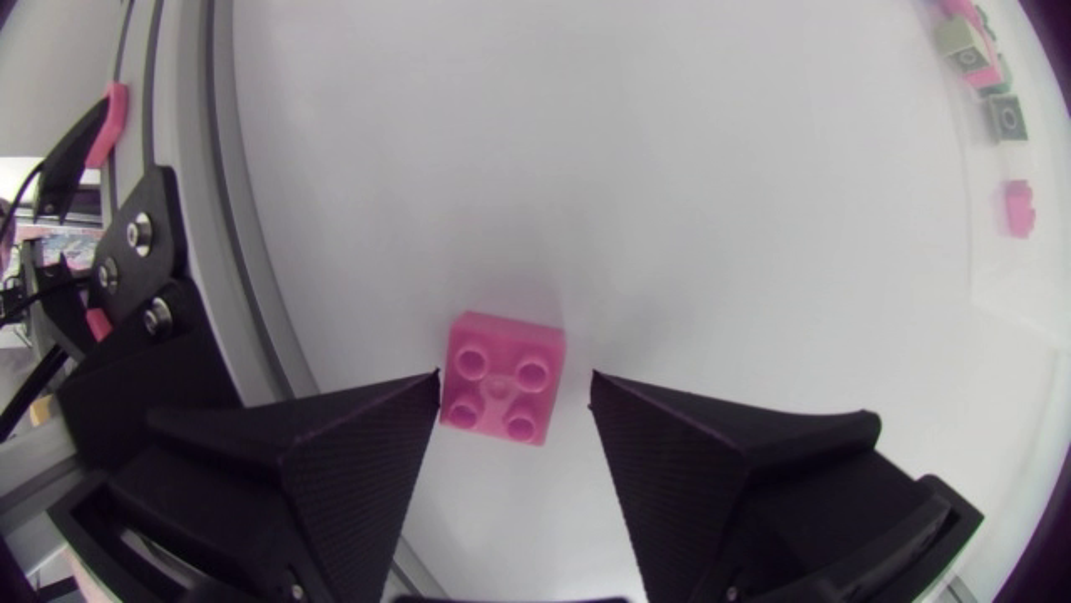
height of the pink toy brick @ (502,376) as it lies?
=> 0.023 meters
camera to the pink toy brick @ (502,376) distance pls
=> 0.099 meters
